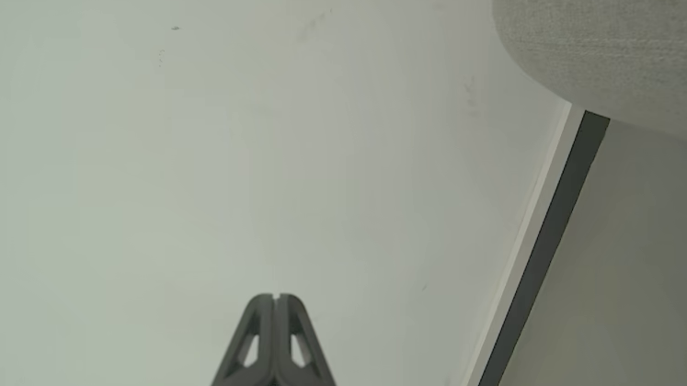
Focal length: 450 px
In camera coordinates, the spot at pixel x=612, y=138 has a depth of 699 millimetres.
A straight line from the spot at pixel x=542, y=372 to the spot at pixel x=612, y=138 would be 372 millimetres long.
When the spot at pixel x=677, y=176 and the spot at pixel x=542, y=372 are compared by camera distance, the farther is the spot at pixel x=542, y=372.
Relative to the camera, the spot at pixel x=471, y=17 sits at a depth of 628 millimetres.
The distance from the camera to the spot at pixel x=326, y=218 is 676 millimetres.
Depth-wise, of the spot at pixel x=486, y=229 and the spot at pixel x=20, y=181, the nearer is the spot at pixel x=20, y=181.
